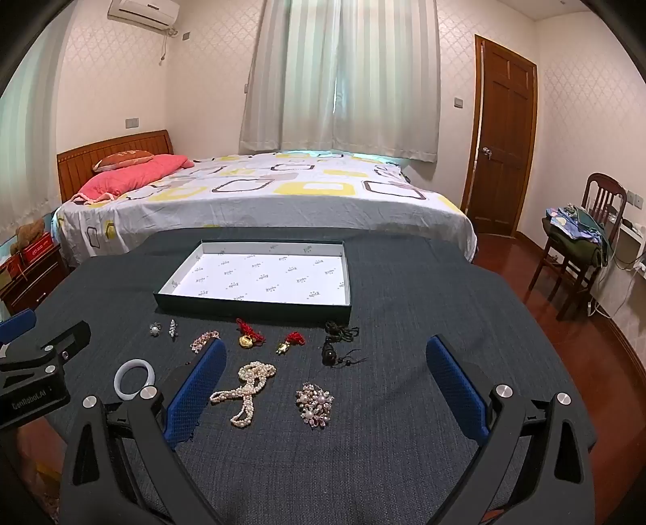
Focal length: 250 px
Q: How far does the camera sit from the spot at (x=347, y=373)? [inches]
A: Approximately 11.2 in.
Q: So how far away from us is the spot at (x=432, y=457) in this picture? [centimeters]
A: The spot at (x=432, y=457) sits about 18.2 cm away.
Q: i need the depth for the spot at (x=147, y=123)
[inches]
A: I'd estimate 59.3 in.
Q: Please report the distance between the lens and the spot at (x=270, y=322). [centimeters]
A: Around 35.5 cm.
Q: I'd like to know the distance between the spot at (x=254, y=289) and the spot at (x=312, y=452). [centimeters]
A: Straight line: 29.2 cm.
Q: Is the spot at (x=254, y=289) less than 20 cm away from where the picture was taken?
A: Nope.
